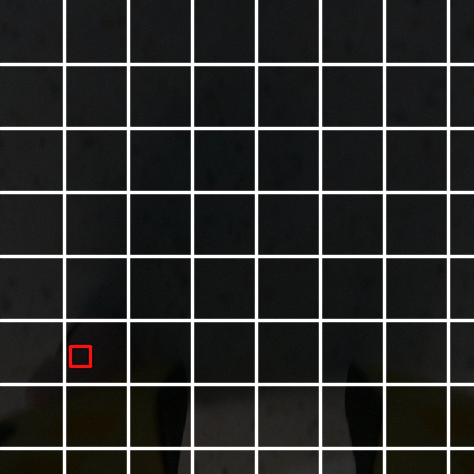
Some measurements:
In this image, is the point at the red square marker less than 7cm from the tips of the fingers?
yes
